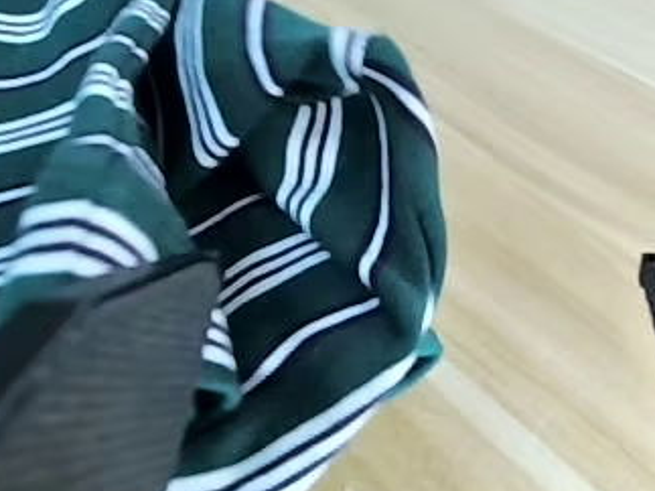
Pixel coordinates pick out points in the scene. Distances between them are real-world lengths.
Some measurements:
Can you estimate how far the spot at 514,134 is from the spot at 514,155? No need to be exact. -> 10 mm
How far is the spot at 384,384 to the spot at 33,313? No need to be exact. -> 71 mm
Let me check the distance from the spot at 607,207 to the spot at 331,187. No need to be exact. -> 86 mm
